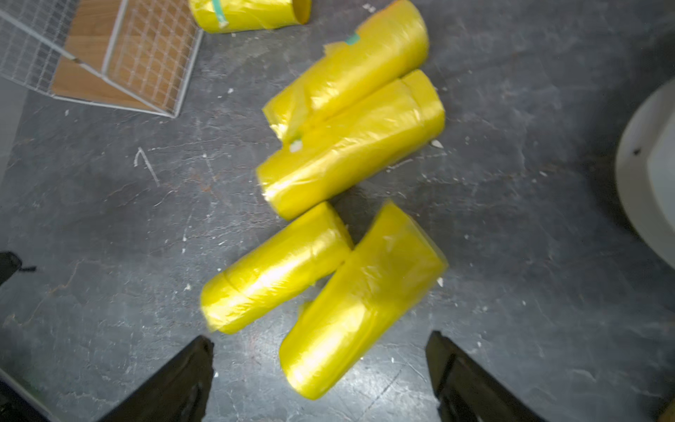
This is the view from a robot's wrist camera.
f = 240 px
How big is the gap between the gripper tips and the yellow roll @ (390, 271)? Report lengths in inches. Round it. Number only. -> 3
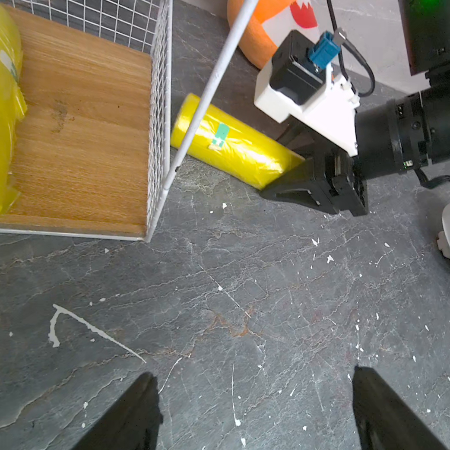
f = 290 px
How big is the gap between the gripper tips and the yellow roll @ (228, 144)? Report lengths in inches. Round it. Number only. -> 9
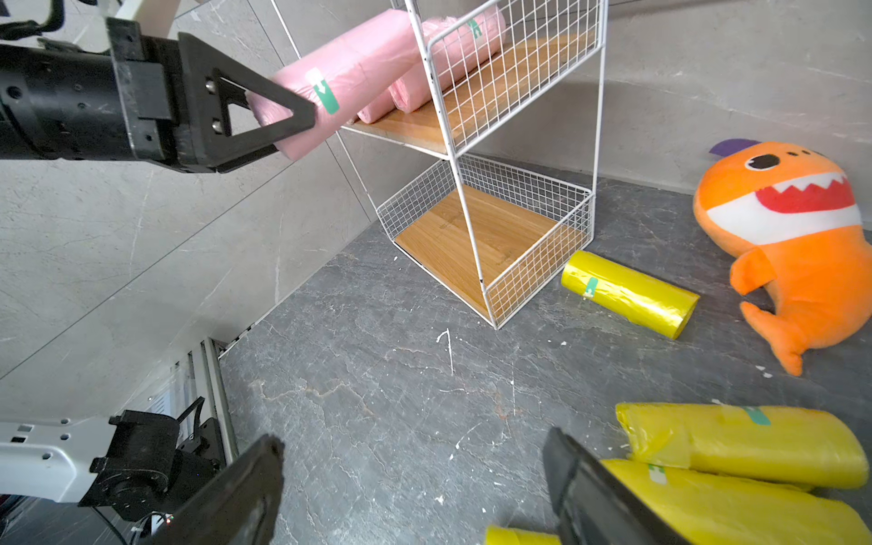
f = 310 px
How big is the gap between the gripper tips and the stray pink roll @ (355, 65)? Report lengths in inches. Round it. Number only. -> 9
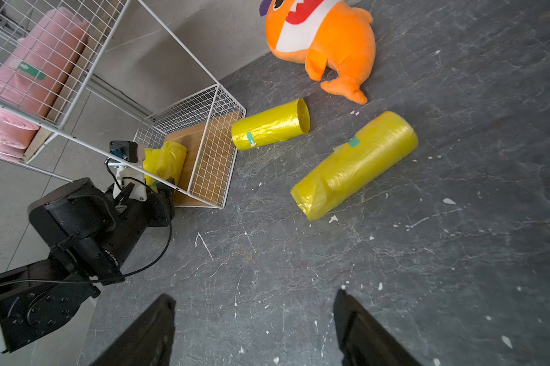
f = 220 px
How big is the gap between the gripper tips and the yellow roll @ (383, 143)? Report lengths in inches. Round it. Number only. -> 8
